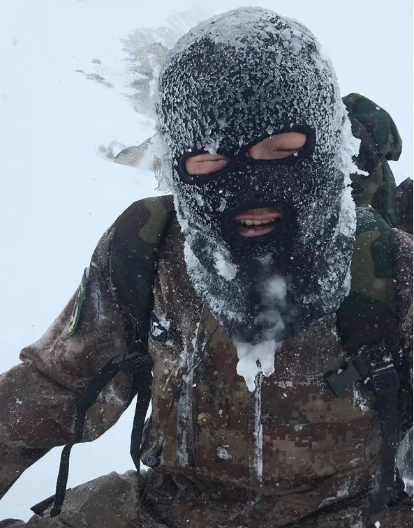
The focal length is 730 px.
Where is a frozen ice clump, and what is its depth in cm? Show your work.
Location: (255, 360)
Endpoints: (244, 379), (270, 340)
Size in pixels = √((270 − 244)² + (379 − 340)²) = 47 px
Physical size ≈ 5.7 cm
Depth = focal length × physical size / size in pixels = 730 × 5.7 / 47 = 88.5 cm
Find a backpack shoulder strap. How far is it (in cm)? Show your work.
Location: (135, 304)
Endpoints: (54, 516), (157, 198)
Size in pixels = √((157 − 54)² + (516 − 198)²) = 334 px
Physical size ≈ 43.4 cm
Depth = focal length × physical size / size in pixels = 730 × 43.4 / 334 = 94.9 cm
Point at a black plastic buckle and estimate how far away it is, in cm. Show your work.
Location: (347, 374)
Endpoints: (330, 388), (366, 360)
Size in pixels = √((366 − 330)² + (388 − 360)²) = 46 px
Physical size ≈ 5.3 cm
Depth = focal length × physical size / size in pixels = 730 × 5.3 / 46 = 84.1 cm
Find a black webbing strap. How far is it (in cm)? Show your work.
Location: (385, 407)
Endpoints: (364, 346), (388, 502)
Size in pixels = √((388 − 364)² + (502 − 346)²) = 158 px
Physical size ≈ 18.5 cm
Depth = focal length × physical size / size in pixels = 730 × 18.5 / 158 = 85.5 cm
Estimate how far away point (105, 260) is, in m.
0.965
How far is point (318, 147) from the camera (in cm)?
83.4
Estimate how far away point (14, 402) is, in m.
0.992
